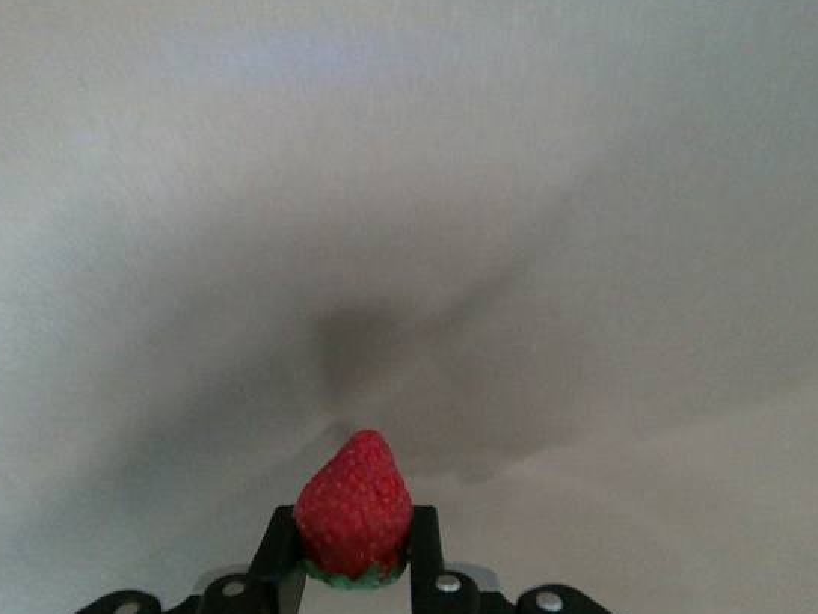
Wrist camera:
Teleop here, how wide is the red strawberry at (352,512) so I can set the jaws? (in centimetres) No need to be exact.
Close to 3 centimetres.

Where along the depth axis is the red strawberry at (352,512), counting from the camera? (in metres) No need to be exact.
0.14 metres or so.

